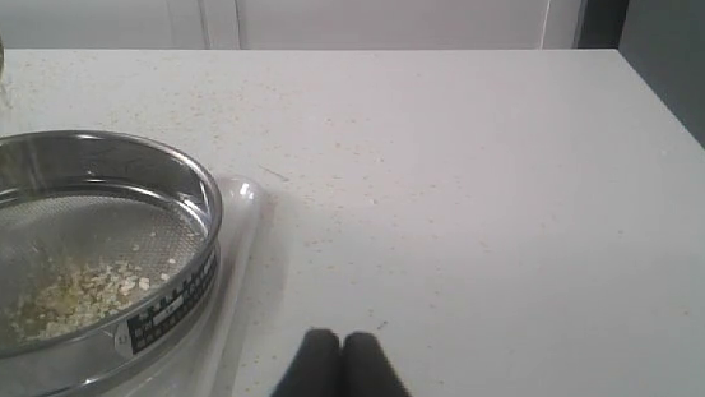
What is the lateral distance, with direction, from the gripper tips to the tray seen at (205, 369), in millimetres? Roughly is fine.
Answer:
left by 70 millimeters
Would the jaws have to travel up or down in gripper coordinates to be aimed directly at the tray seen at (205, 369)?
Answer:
down
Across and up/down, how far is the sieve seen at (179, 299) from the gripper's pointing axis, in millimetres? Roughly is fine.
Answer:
left by 85 millimeters, then down by 94 millimeters
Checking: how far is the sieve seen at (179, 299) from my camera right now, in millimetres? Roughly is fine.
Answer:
about 341 millimeters
